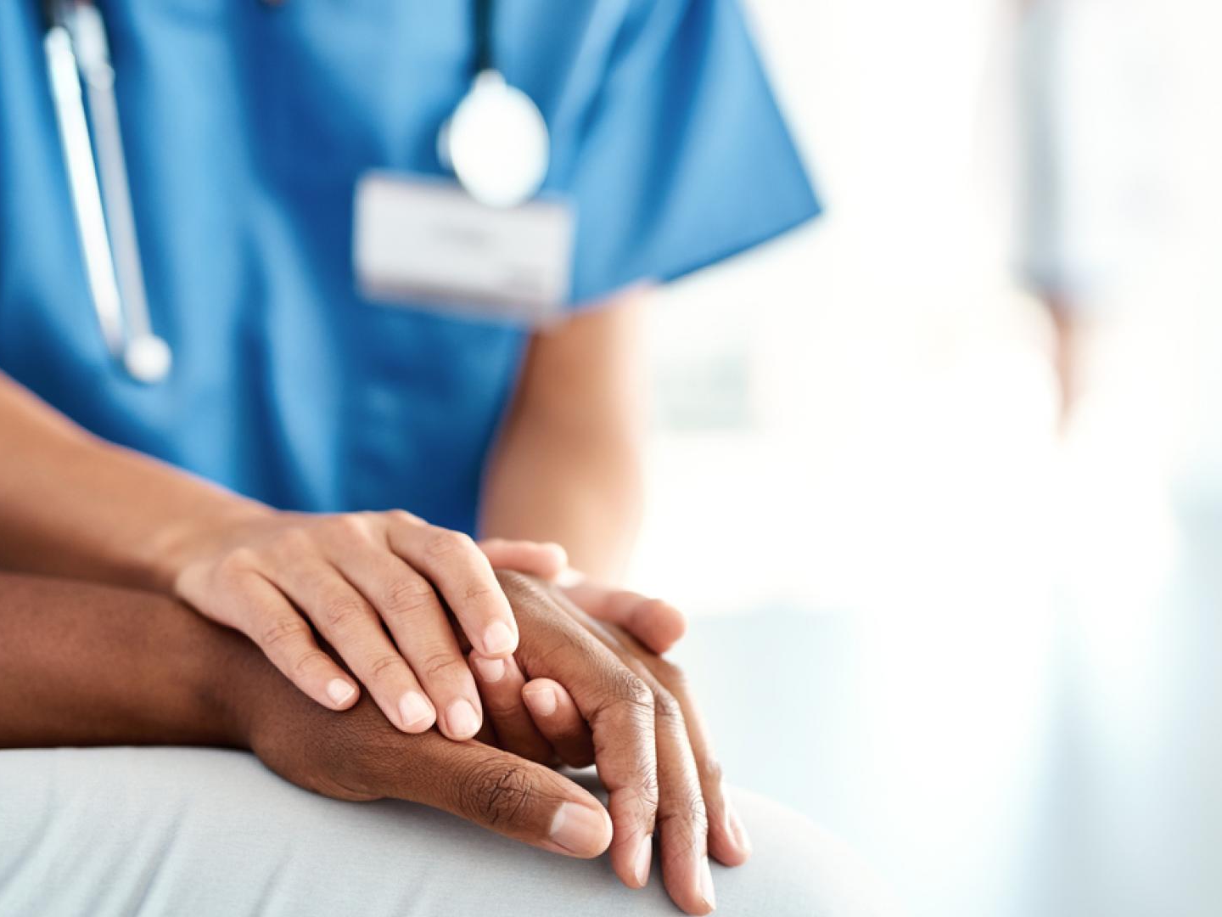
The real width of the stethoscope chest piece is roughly 0.04 meters.
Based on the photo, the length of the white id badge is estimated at 0.09 meters.
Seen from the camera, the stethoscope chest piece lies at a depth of 0.68 meters.
